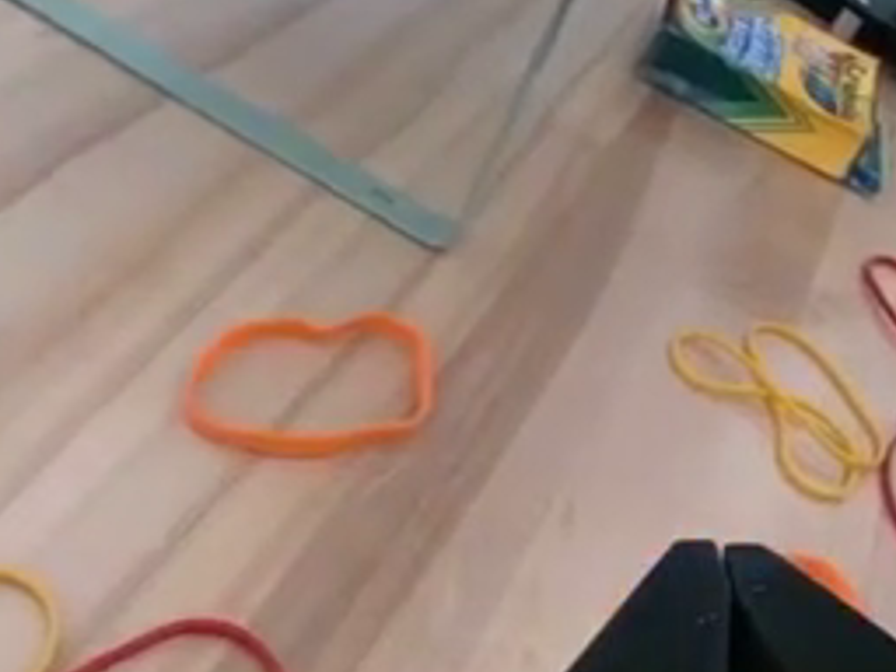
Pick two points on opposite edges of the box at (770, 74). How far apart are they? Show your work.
Physical size ≈ 10.3 cm
Opposite edges: (662, 18), (875, 130)
Size in pixels = √((875 - 662)² + (130 - 18)²) = 241 px
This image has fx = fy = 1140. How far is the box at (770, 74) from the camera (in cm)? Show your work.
Depth = focal length · physical size / size in pixels = 1140 · 10.3 / 241 = 48.7 cm
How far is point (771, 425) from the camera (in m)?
0.367
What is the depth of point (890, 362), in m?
0.418
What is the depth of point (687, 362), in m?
0.369
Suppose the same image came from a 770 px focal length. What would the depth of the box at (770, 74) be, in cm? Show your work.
Depth = focal length · physical size / size in pixels = 770 · 10.3 / 241 = 32.9 cm
